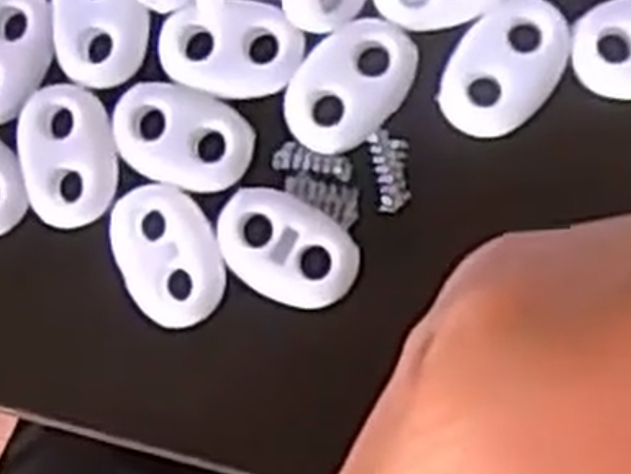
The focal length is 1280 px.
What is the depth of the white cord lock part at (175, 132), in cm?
19.8
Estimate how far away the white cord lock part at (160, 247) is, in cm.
19.9
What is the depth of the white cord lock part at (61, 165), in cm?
20.3
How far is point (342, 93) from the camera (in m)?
0.193
